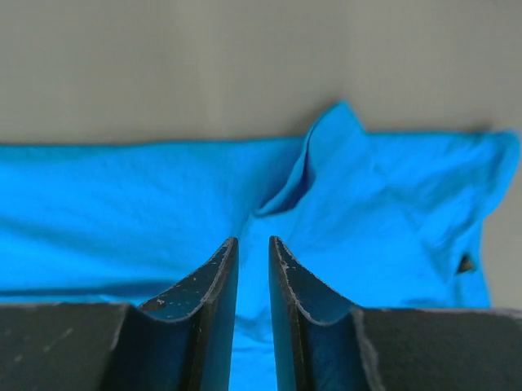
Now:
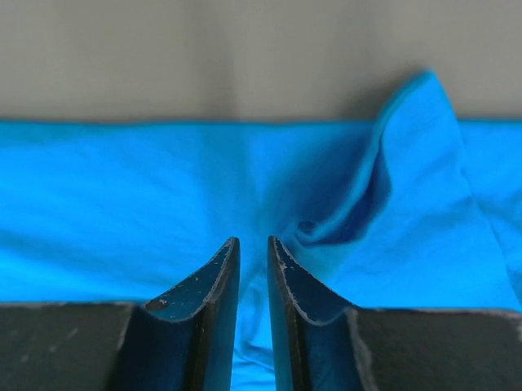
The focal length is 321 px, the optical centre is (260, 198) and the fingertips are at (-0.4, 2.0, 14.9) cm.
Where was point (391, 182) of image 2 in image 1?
[316, 174]
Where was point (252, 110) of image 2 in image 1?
[221, 132]
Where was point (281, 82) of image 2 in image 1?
[240, 112]
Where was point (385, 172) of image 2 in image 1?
[311, 167]
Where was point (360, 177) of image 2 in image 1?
[293, 171]
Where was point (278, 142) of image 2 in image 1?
[240, 154]
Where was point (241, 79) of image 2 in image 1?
[212, 111]
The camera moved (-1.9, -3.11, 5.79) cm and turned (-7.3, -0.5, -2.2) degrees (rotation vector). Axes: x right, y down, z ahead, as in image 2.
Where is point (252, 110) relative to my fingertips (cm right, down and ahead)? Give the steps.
In image 1: (221, 132)
Lens distortion: small
Without the rotation = (221, 132) rotated by (7.3, 0.5, 2.2) degrees = (226, 87)
Disparity in x = 226 - 252 = -26 px
Pixels from centre = 226 - 260 = -34 px
Depth = (focal length * move right - pixels from centre * move ahead) / disparity = (321 * (-1.9) - (-34) * 5.79) / (-26) = (-609.9 - (-196.86)) / (-26) = -413.04 / (-26) = 15.9 cm
Right of the camera = (x - centre x) * depth / focal length = (252 - 260) * 15.9 / 321 = -0.4 cm
Down from the camera = (y - centre y) * depth / focal length = (110 - 198) * 15.9 / 321 = -4.4 cm
Offset = (right, down, depth) - fingertips = (-0.4, -4.4, 15.9) - (-0.4, 2.0, 14.9) = (0.0, -6.4, 1.0) cm
Would closing now pinch that exact spot? no
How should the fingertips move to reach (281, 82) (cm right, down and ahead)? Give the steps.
In image 1: (240, 112)
Lens distortion: small
Without the rotation = (240, 112) rotated by (7.3, 0.5, 2.2) degrees = (246, 66)
Disparity in x = 246 - 281 = -35 px
Pixels from centre = 246 - 260 = -14 px
Depth = (focal length * move right - pixels from centre * move ahead) / disparity = (321 * (-1.9) - (-14) * 5.79) / (-35) = (-609.9 - (-81.06)) / (-35) = -528.84 / (-35) = 15.1 cm
Right of the camera = (x - centre x) * depth / focal length = (281 - 260) * 15.1 / 321 = 1.0 cm
Down from the camera = (y - centre y) * depth / focal length = (82 - 198) * 15.1 / 321 = -5.5 cm
Offset = (right, down, depth) - fingertips = (1.0, -5.5, 15.1) - (-0.4, 2.0, 14.9) = (1.4, -7.5, 0.2) cm
Would closing now pinch that exact spot? no
